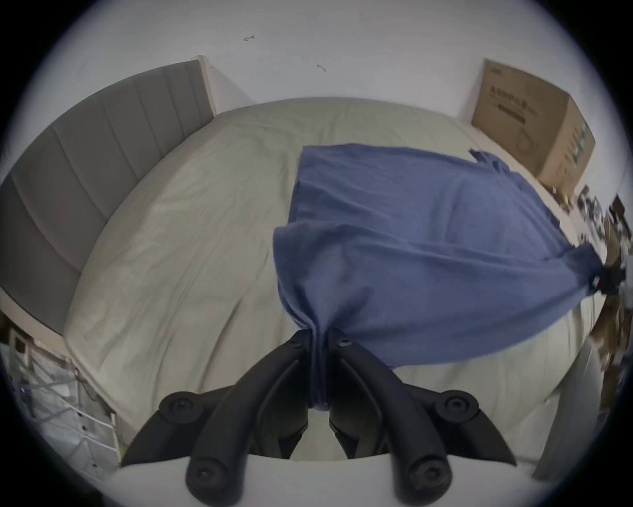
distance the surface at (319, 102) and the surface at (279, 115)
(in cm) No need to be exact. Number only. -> 25
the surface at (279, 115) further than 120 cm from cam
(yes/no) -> no
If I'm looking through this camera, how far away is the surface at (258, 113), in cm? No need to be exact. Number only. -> 57
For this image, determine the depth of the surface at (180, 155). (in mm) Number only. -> 410
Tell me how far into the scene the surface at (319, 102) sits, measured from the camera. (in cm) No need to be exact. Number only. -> 62
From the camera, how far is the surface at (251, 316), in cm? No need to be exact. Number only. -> 15
